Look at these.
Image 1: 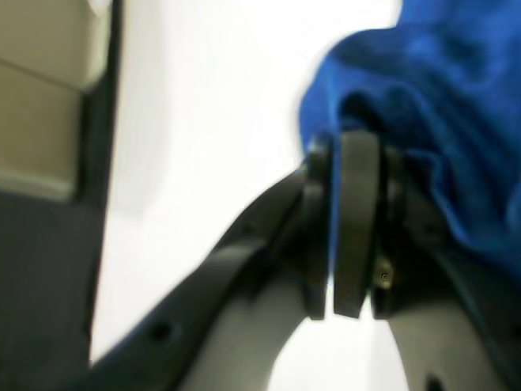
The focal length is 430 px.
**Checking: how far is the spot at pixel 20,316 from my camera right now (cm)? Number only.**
41.6

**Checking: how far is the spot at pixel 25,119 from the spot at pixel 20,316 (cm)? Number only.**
16.7

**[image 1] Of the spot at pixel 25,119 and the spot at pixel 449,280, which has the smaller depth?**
spot at pixel 449,280

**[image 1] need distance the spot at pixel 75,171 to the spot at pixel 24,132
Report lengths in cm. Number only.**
4.6

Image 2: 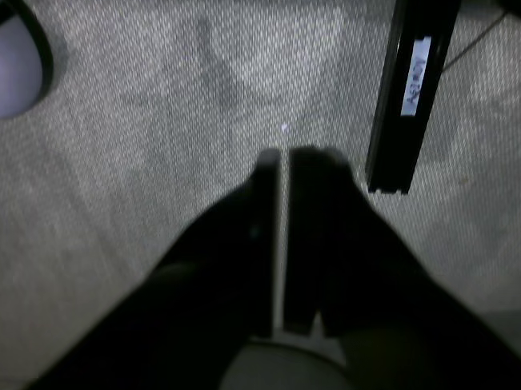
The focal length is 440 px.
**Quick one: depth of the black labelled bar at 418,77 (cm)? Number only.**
58.0

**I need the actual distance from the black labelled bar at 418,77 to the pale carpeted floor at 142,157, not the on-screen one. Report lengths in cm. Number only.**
45.4

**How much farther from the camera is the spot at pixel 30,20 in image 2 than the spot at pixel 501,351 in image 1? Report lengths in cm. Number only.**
56.2

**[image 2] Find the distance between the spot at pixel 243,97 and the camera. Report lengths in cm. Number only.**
66.1

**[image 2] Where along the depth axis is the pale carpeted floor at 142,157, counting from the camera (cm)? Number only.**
74.8

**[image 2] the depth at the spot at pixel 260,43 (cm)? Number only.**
60.7

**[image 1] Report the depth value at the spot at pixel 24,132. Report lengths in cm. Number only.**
38.2

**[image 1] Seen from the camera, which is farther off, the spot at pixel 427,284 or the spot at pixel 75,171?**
spot at pixel 75,171

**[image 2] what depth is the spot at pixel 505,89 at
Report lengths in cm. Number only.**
59.3

